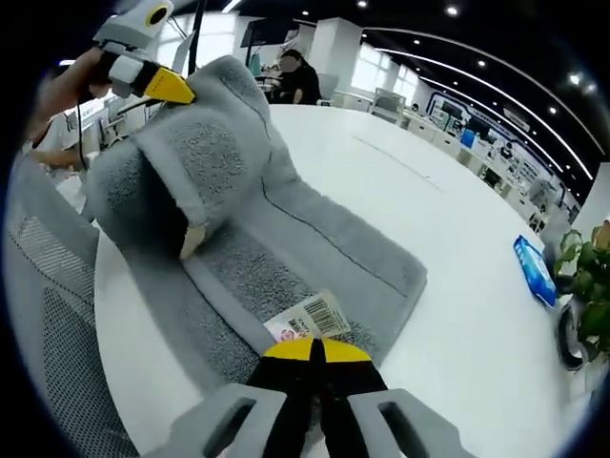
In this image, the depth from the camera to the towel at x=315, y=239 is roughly 172 mm.
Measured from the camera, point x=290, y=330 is 114 mm away.
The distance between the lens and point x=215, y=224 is 146 mm.
